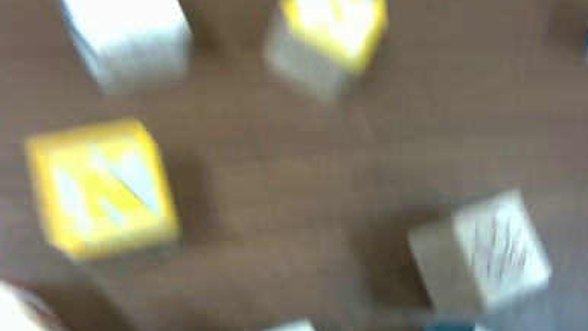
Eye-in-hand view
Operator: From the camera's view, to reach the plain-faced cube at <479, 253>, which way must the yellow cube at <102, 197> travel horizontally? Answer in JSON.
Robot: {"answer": "right"}
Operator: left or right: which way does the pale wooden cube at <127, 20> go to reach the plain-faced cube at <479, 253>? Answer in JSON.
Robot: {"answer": "right"}
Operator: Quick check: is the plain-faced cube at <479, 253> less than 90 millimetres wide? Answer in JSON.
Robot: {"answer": true}
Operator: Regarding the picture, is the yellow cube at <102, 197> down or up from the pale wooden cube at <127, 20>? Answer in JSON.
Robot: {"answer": "down"}
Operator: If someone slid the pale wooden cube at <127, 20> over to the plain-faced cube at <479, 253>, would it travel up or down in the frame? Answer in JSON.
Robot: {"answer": "down"}
